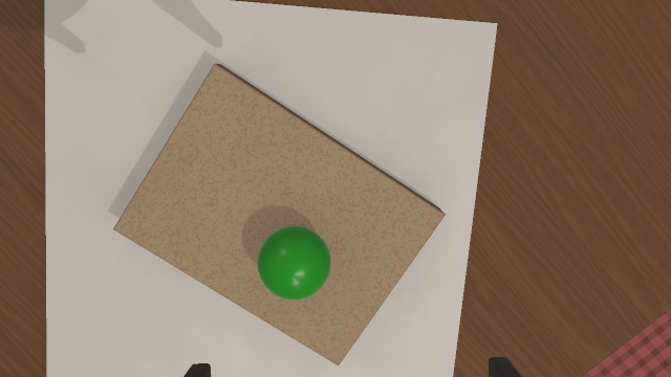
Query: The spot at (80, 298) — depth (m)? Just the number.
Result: 0.388
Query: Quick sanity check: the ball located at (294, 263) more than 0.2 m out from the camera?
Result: yes
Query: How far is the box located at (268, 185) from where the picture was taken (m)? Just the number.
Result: 0.354
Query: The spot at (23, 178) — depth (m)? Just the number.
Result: 0.376
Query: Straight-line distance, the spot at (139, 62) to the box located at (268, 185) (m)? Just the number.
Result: 0.112
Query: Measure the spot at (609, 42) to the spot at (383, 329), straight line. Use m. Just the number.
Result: 0.235
